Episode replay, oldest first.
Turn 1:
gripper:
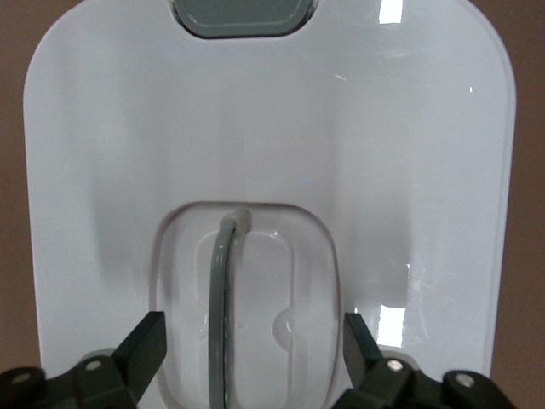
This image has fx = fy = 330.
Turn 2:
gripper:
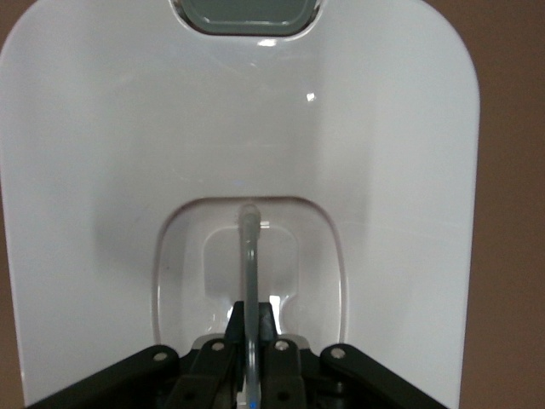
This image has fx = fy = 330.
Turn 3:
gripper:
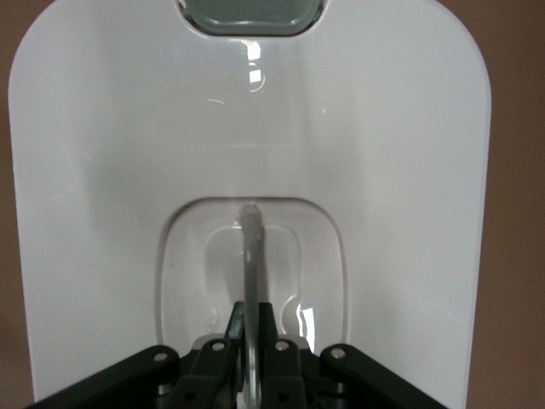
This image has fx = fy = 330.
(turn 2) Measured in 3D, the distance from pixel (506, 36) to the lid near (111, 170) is 361 mm.
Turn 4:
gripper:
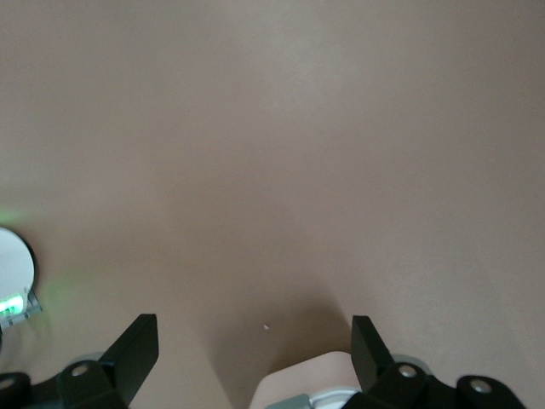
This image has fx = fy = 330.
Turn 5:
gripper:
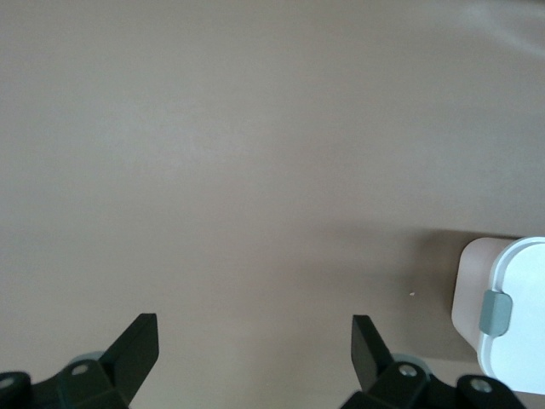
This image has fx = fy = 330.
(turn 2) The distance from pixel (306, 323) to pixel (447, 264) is 88 mm.
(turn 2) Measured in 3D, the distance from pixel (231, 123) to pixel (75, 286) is 113 mm.
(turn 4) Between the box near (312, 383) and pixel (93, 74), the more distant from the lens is pixel (93, 74).
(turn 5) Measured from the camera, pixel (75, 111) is 608 mm away.
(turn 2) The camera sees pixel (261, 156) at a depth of 167 mm.
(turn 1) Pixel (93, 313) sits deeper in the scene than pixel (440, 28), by 40 mm.
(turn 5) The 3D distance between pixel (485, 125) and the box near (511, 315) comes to 339 mm.
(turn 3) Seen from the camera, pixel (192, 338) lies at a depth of 171 mm.
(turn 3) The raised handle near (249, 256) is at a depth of 152 mm.
